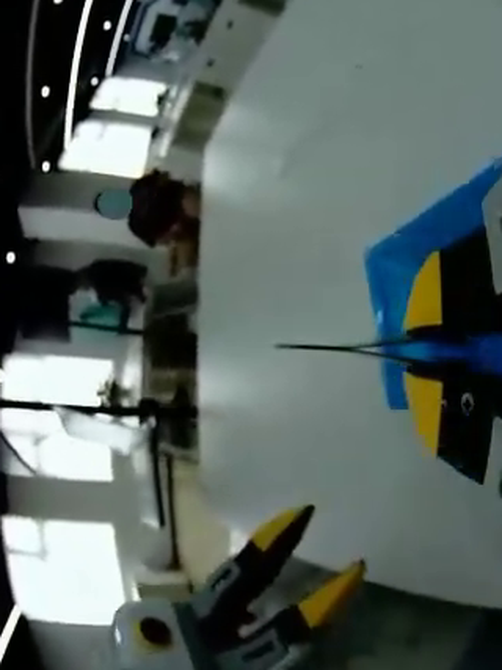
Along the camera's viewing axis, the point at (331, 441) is 34 centimeters out.
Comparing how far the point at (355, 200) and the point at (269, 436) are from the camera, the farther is the point at (269, 436).
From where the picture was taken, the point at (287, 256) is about 47 centimeters away.
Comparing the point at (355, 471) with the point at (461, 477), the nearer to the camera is the point at (461, 477).
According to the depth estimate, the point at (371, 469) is 28 centimeters from the camera.
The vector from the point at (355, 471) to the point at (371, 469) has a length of 2 centimeters.
